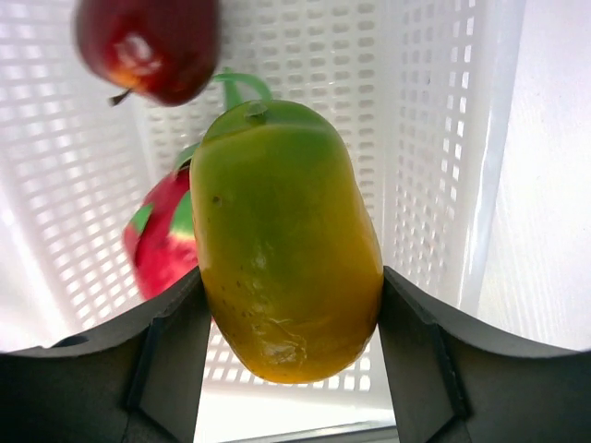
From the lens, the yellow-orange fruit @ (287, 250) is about 10.6 cm away.
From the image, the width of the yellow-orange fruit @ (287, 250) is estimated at 5.8 cm.
